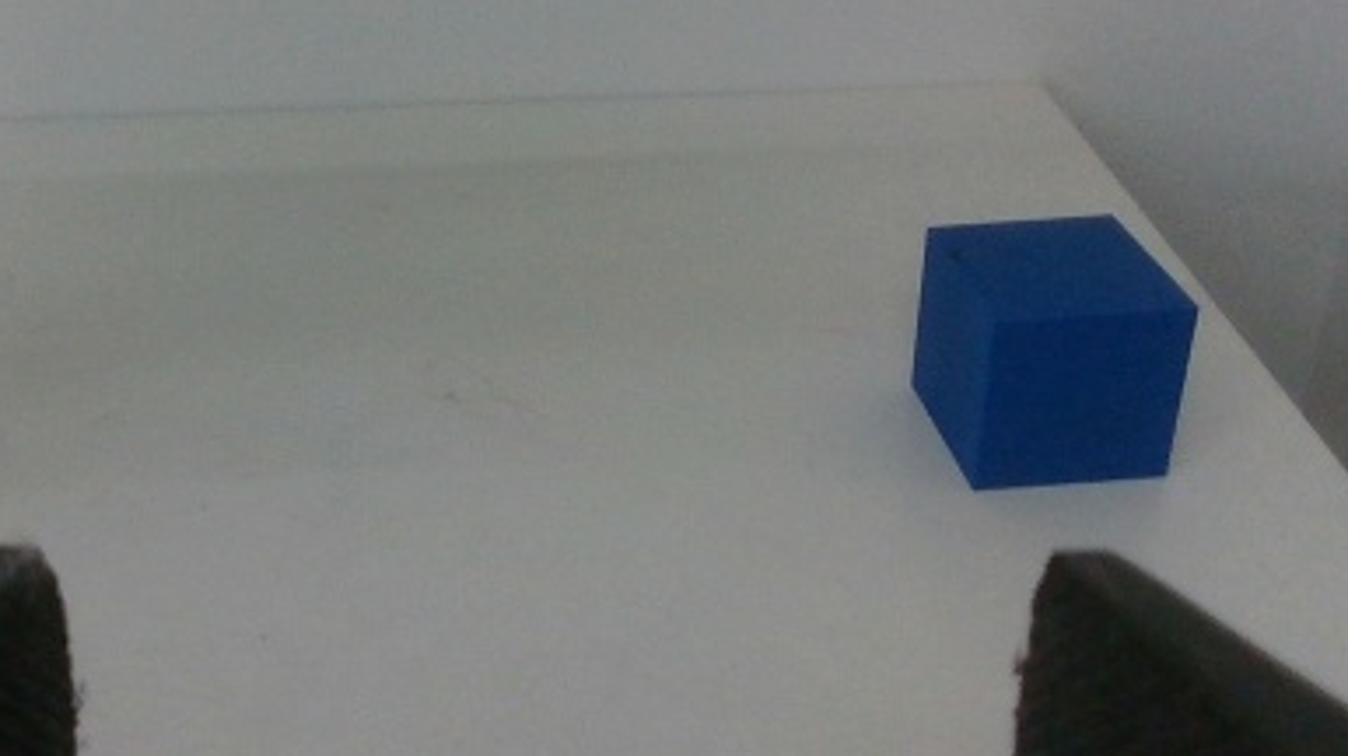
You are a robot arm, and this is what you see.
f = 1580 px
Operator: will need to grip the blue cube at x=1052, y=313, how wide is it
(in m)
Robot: ~0.070 m
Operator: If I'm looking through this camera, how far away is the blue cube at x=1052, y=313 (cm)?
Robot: ~37.6 cm
